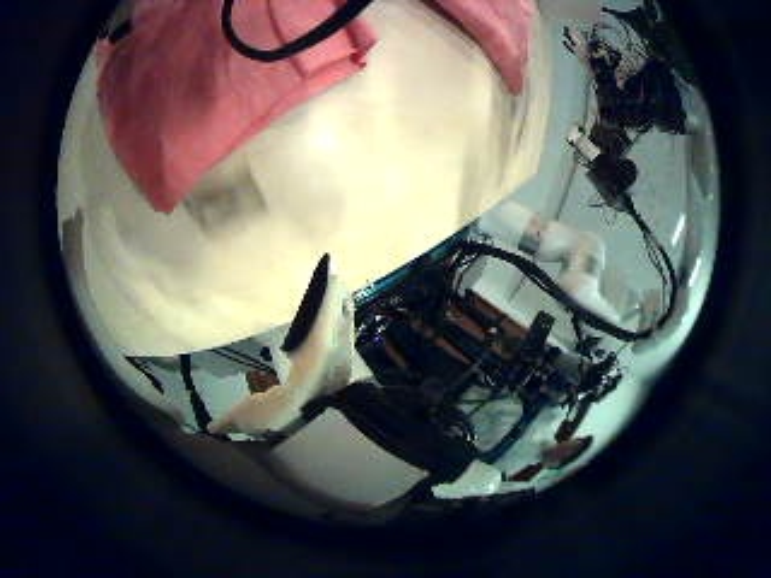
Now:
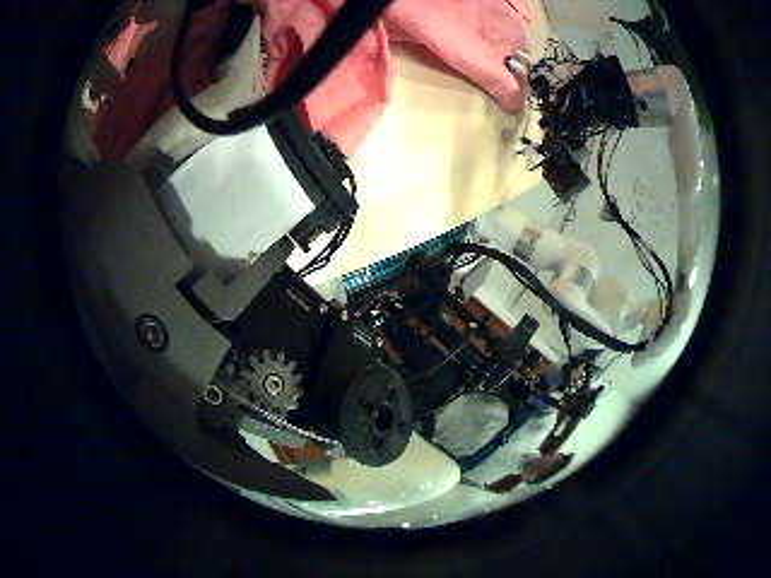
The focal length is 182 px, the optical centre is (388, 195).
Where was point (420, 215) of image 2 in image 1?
[429, 220]
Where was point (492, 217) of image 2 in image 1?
[494, 213]
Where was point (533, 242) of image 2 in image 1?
[539, 234]
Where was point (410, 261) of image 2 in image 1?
[412, 264]
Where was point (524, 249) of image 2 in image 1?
[529, 243]
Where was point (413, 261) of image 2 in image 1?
[414, 264]
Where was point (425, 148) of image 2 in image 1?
[434, 143]
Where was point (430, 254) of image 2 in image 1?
[433, 256]
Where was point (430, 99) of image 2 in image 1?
[438, 86]
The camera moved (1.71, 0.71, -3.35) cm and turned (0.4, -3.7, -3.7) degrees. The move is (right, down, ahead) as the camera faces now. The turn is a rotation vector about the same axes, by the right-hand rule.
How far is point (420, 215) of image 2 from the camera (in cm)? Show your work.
Same point in image 1: (429, 220)
Lens distortion: small
Without the rotation = (429, 220) rotated by (-0.4, 3.7, 3.7) degrees = (440, 225)
Parallax in x = 440 - 420 = 20 px
Pixels from centre = 440 - 388 = 52 px
Depth = (focal length * move right - pixels from centre * move ahead) / parallax = (182 * 1.71 - 52 * (-3.35)) / 20 = (311.22 - (-174.2)) / 20 = 485.42 / 20 = 24.3 cm
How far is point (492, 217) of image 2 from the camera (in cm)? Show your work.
Same point in image 1: (494, 213)
Lens distortion: too large to triangulate
Estimated depth: about 38.9 cm
